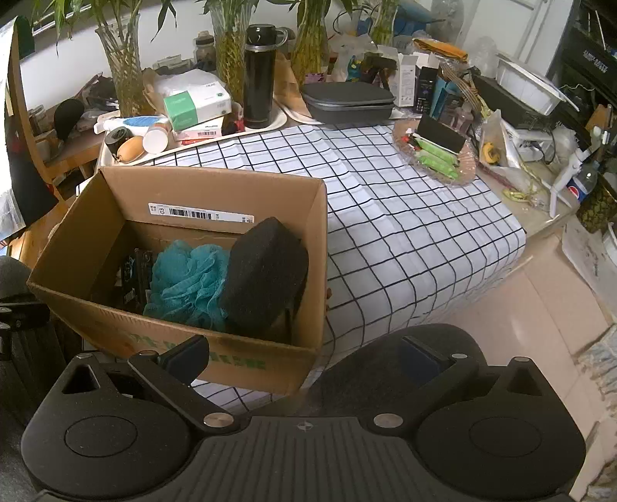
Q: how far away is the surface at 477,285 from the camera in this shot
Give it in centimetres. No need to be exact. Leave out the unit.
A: 48
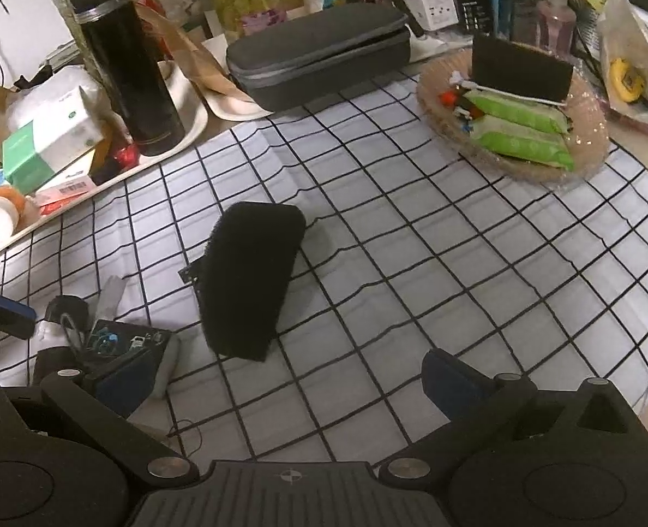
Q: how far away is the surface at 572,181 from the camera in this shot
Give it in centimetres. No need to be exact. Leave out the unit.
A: 34
